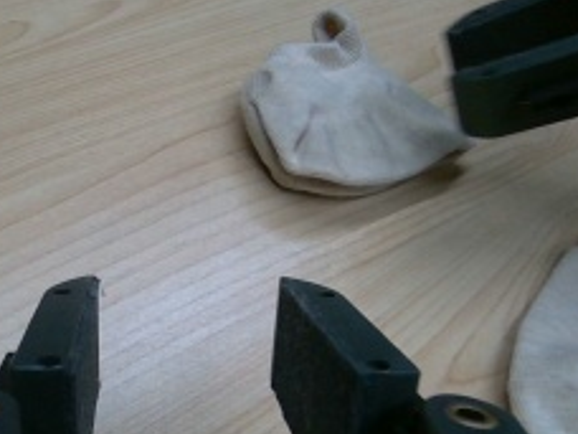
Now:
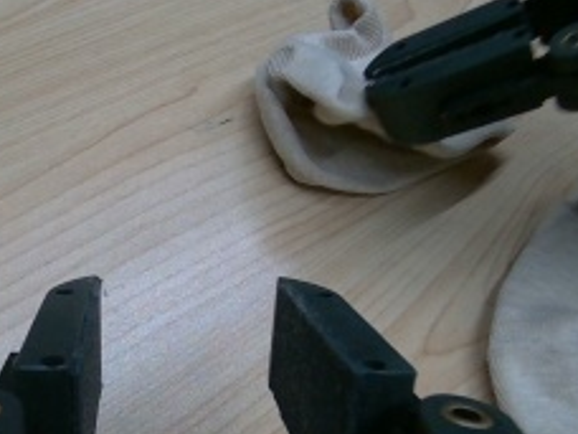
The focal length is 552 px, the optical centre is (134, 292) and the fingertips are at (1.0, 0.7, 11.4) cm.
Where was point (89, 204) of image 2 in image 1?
[135, 218]
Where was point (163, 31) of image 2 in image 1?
[205, 60]
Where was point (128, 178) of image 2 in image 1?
[172, 196]
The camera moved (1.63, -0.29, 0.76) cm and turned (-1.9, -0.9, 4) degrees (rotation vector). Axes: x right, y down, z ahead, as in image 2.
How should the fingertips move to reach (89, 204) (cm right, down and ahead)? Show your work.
Same point in image 1: (135, 218)
Lens distortion: small
Without the rotation = (135, 218) rotated by (1.9, 0.9, -4) degrees = (138, 199)
Shift in x = 138 − 89 = 49 px
Pixels from centre = 138 − 134 = 4 px
Depth = (focal length × move right − pixels from centre × move ahead) / shift = (552 × 1.63 − 4 × 0.76) / 49 = (899.76 − 3.04) / 49 = 896.72 / 49 = 18.3 cm
Right of the camera = (x − centre x) × depth / focal length = (89 − 134) × 18.3 / 552 = -1.5 cm
Down from the camera = (y − centre y) × depth / focal length = (204 − 292) × 18.3 / 552 = -2.9 cm
Offset = (right, down, depth) − fingertips = (-1.5, -2.9, 18.3) − (1.0, 0.7, 11.4) = (-2.5, -3.6, 6.9) cm
Would closing now pinch that exact spot? no
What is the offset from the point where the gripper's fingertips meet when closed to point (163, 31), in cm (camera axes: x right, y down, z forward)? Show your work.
Same point in image 1: (205, 60)
Lens distortion: small
Without the rotation = (205, 60) rotated by (1.9, 0.9, -4) degrees = (198, 33)
Shift in x = 198 − 163 = 35 px
Pixels from centre = 198 − 134 = 64 px
Depth = (focal length × move right − pixels from centre × move ahead) / shift = (552 × 1.63 − 64 × 0.76) / 35 = (899.76 − 48.64) / 35 = 851.12 / 35 = 24.3 cm
Right of the camera = (x − centre x) × depth / focal length = (163 − 134) × 24.3 / 552 = 1.3 cm
Down from the camera = (y − centre y) × depth / focal length = (31 − 292) × 24.3 / 552 = -11.5 cm
Offset = (right, down, depth) − fingertips = (1.3, -11.5, 24.3) − (1.0, 0.7, 11.4) = (0.3, -12.2, 12.9) cm
Would closing now pinch that exact spot? no
